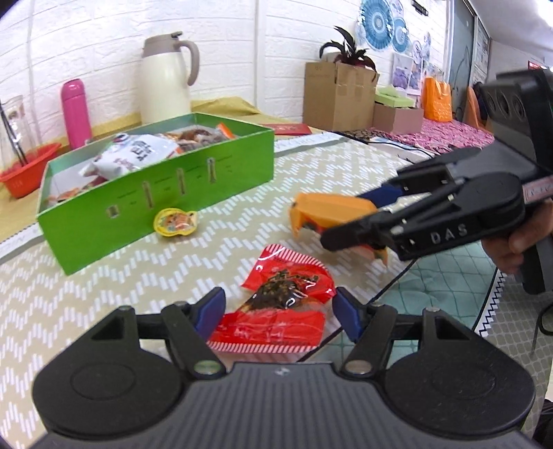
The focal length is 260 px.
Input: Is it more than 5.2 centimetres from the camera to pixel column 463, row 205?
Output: yes
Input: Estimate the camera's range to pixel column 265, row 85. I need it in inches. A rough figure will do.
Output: 30 inches or so.
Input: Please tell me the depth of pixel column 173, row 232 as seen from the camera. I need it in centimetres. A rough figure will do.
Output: I'd estimate 22 centimetres.
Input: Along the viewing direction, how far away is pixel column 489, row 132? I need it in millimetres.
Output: Estimated at 1789 millimetres.
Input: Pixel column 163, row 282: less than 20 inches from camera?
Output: yes
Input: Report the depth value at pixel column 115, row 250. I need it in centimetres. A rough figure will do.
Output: Approximately 21 centimetres.
